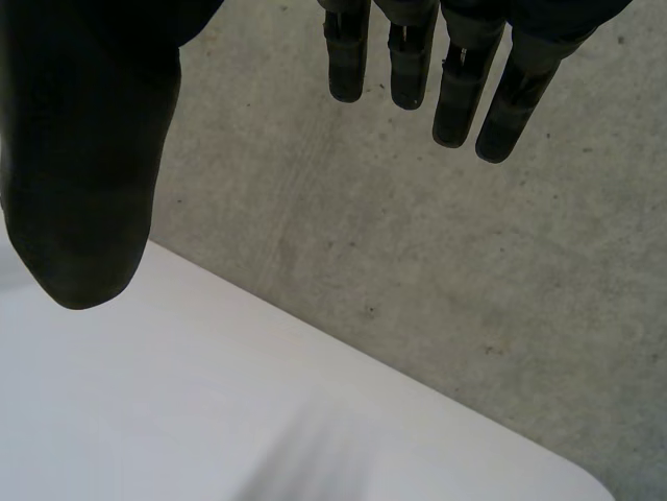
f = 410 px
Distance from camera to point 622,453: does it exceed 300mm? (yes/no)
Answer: Yes.
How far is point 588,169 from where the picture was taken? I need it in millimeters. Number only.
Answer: 597
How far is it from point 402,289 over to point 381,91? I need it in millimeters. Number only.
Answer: 328
